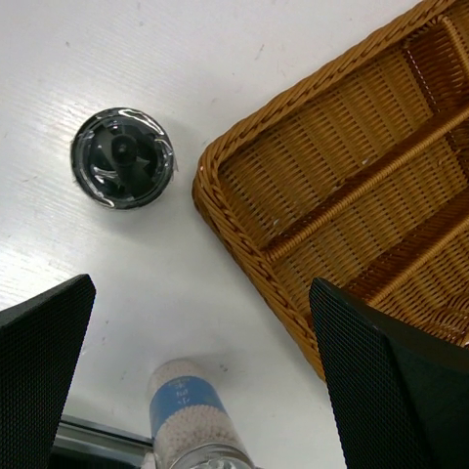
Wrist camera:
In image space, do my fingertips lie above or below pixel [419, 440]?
above
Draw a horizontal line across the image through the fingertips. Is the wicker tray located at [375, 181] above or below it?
above
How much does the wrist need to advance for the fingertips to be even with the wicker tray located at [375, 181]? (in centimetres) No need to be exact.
16 cm
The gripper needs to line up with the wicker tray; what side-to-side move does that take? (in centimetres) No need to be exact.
right: 14 cm
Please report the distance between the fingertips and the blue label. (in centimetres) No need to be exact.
17 cm
